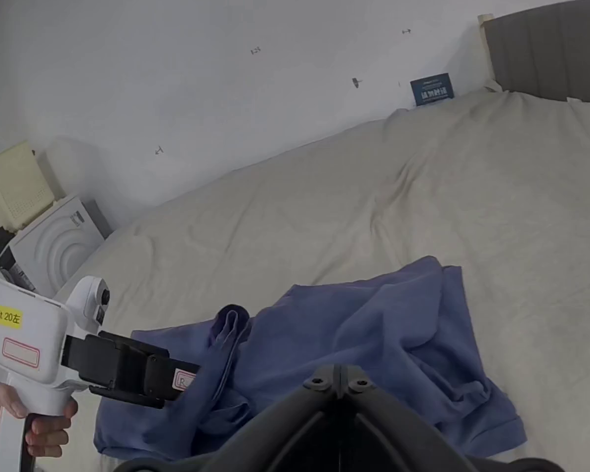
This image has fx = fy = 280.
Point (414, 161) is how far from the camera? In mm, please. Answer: Roughly 474 mm.
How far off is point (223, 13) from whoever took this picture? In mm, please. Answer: That's 931 mm.
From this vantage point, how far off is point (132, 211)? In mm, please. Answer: Around 1496 mm.
